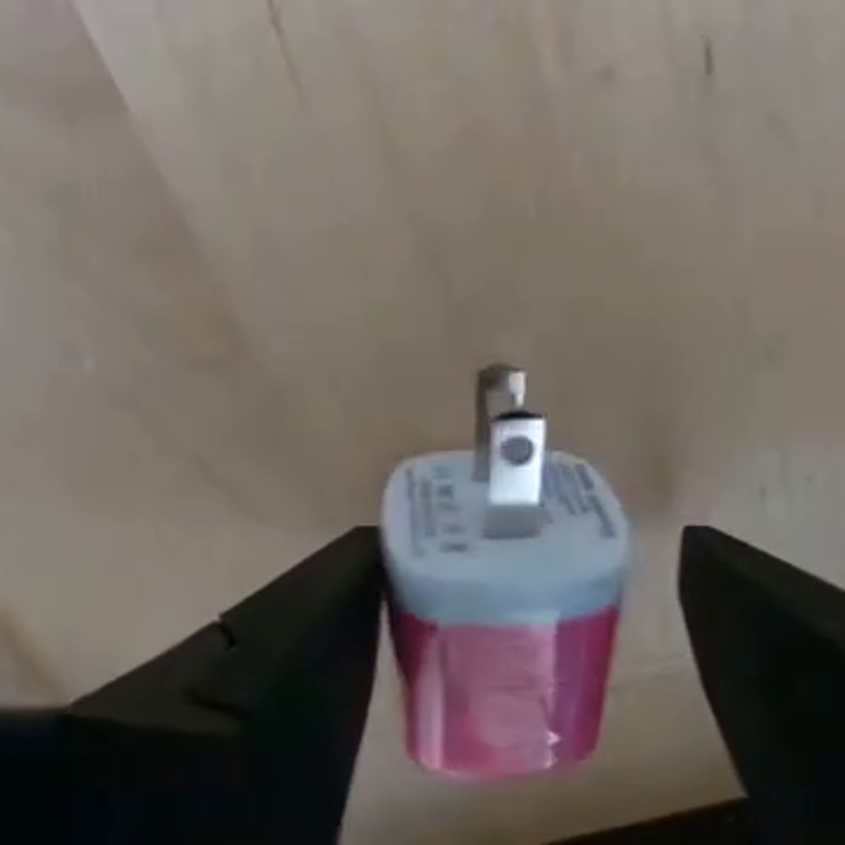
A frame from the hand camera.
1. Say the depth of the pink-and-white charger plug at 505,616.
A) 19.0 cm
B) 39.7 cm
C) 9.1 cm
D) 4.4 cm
C)
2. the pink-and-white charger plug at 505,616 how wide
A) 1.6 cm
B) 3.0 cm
B)
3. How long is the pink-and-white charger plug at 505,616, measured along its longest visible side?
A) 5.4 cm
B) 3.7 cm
A)
